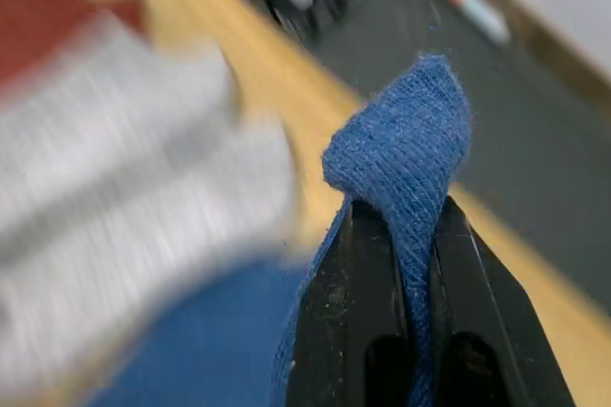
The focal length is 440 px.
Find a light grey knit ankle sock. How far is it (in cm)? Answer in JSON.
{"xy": [97, 281], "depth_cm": 20.3}
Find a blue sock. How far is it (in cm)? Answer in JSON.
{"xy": [396, 154], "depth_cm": 7.8}
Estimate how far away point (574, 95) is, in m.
0.978
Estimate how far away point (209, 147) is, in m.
0.237
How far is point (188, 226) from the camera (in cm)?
21.7
